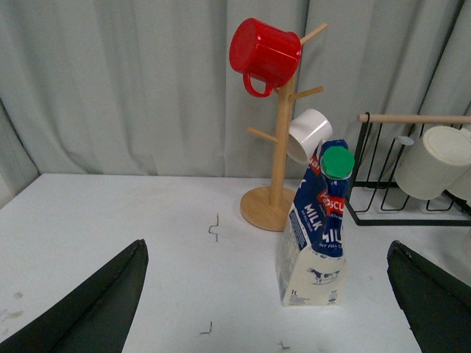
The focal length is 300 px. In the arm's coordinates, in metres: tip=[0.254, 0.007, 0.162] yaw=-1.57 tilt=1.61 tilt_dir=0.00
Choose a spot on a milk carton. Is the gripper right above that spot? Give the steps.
Milk carton: pixel (315, 243)
Going straight down, the gripper lands: below the image
Error right in the image ≈ 0.080 m
Error up in the image ≈ 0.162 m
Image right, in the arm's axes = (cos(yaw), sin(yaw)) = (cos(-1.57), sin(-1.57)) = (0.001, -1.000)
Image up, in the arm's axes = (-sin(yaw), cos(yaw)) = (1.000, 0.001)
Move = error right * image right + error up * image up = 0.080 * (0.001, -1.000) + 0.162 * (1.000, 0.001) = (0.162, -0.080) m
New position = tip + move = (0.254, 0.007) + (0.162, -0.080) = (0.416, -0.073) m
Distance to move = sqrt(0.162^2 + (-0.080)^2) = 0.181 m
Lined up (within 0.02 m)? 0.181 >= 0.02, so no
